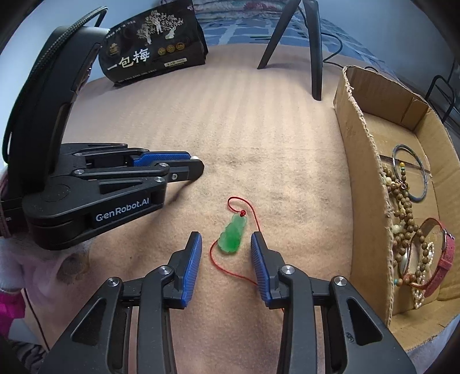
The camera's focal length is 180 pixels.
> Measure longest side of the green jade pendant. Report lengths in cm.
3.2
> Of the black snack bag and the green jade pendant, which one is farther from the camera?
black snack bag
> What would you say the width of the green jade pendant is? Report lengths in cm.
1.4
